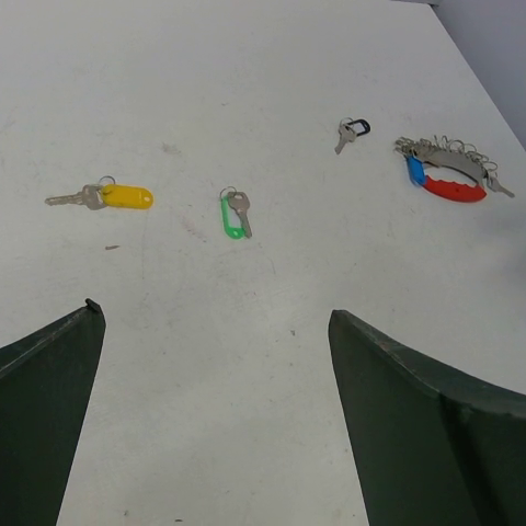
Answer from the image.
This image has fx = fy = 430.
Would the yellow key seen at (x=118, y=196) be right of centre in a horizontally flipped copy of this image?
yes
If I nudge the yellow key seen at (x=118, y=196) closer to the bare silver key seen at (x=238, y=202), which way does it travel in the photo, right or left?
right
